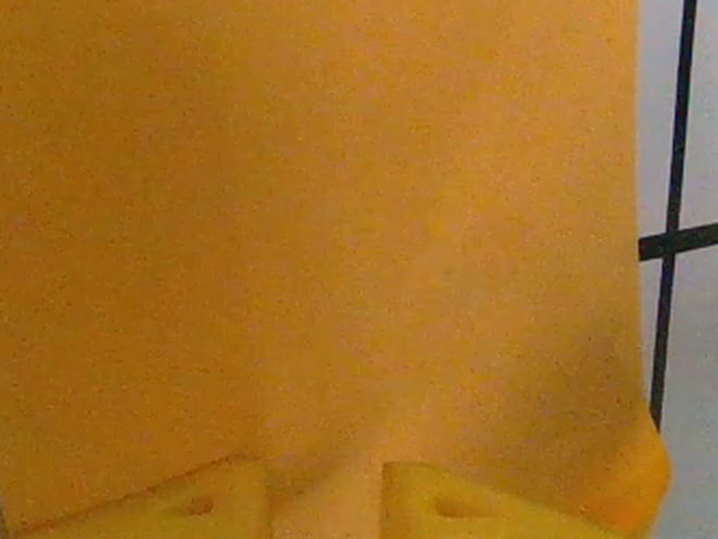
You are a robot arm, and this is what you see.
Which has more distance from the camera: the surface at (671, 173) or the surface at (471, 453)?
The surface at (671, 173)
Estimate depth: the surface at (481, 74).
Approx. 4 in
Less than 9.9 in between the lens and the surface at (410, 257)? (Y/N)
Y
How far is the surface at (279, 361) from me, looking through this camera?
Approx. 4 in
